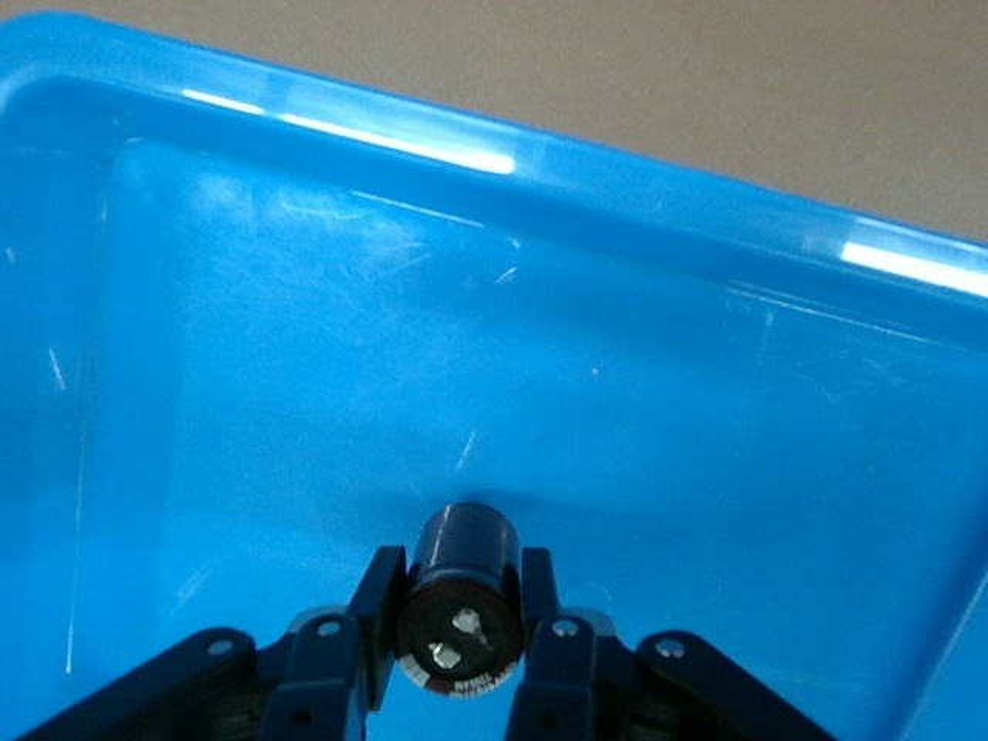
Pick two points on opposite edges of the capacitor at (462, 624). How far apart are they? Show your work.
Actual span ≈ 5.1 cm
Opposite edges: (442, 694), (496, 512)
Span in pixels = √((496 − 442)² + (694 − 512)²) = 190 px
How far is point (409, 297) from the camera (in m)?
0.174
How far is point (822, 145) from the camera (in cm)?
15.7
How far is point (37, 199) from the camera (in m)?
0.162
